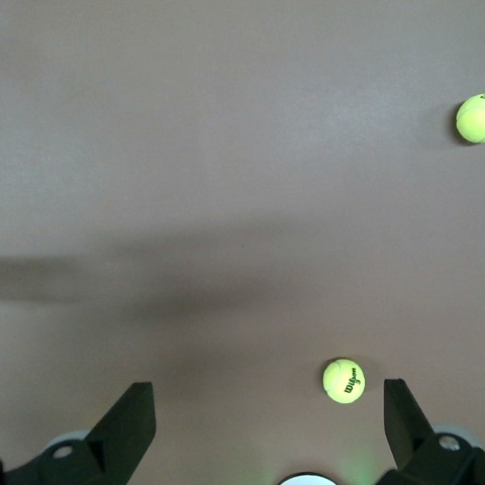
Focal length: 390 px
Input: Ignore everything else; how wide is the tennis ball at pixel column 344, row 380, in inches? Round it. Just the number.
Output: 3
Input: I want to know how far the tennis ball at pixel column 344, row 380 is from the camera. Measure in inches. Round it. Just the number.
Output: 24
